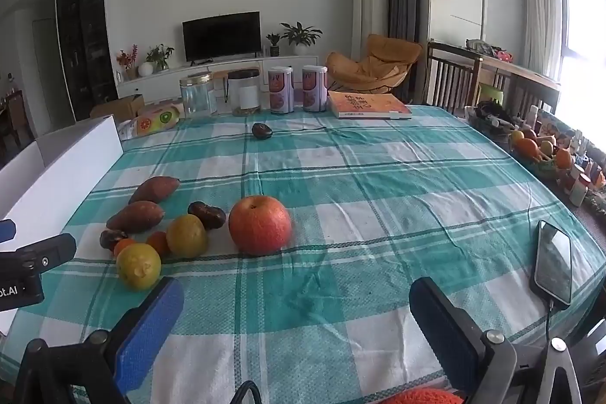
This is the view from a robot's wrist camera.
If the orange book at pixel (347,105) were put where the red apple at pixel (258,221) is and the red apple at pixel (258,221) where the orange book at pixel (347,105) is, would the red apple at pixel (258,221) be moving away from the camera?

yes

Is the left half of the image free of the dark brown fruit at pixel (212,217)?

no

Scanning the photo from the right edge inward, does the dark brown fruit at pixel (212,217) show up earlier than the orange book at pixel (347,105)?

no

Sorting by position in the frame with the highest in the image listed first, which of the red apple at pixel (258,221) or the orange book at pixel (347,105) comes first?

the orange book

